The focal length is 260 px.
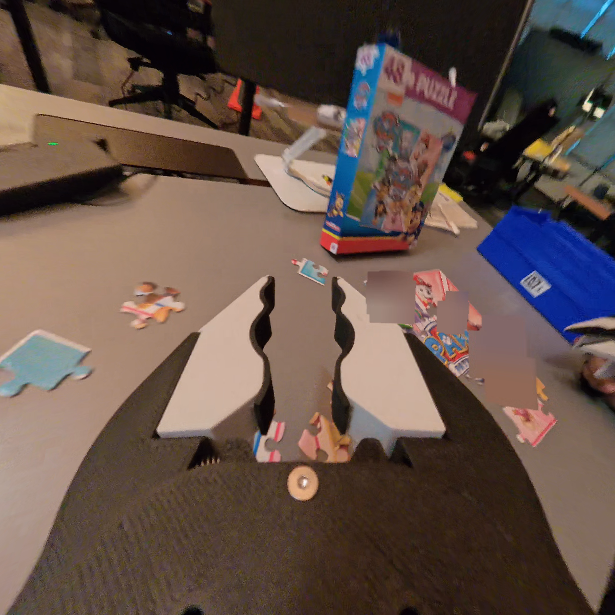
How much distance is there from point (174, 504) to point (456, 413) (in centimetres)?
6.7

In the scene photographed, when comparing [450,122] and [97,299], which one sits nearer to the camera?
[97,299]

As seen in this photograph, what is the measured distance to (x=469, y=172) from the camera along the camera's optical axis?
2082 mm

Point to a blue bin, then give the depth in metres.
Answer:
(548, 267), 0.483 metres

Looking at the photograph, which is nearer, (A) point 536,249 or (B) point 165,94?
(A) point 536,249

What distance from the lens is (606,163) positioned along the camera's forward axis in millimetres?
4613

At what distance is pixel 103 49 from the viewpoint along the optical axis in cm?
216.9

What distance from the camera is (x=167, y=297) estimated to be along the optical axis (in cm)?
24.3

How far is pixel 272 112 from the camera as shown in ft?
8.98

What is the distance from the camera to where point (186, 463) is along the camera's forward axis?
5.7 cm

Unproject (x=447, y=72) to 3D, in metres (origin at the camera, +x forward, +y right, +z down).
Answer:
(0.368, 0.200, -0.335)

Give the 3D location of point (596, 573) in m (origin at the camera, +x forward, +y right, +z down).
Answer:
(0.231, 0.259, 0.238)

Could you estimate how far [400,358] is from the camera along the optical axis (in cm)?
8.4

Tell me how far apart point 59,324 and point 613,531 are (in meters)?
0.55

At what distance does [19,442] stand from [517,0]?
2.382ft

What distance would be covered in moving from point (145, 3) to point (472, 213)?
1992 millimetres

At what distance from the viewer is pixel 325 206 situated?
0.45 m

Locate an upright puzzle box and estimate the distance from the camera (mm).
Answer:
(393,159), 324 mm

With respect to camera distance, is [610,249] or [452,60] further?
[610,249]
